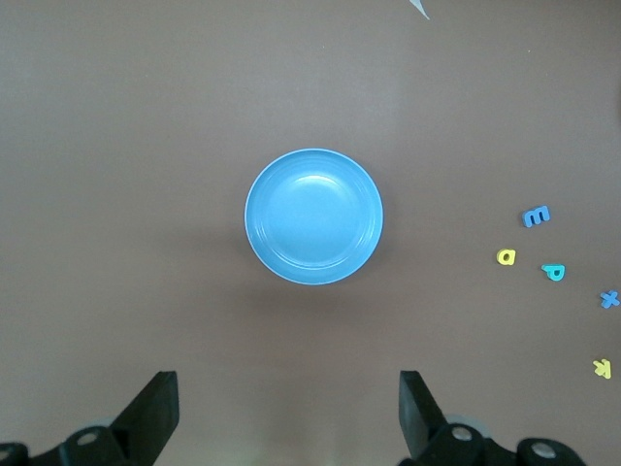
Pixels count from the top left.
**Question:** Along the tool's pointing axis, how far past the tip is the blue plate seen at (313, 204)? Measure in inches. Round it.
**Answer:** approximately 15 in

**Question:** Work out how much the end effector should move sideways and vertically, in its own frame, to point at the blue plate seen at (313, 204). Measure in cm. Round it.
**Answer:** 1 cm to the right, 8 cm up

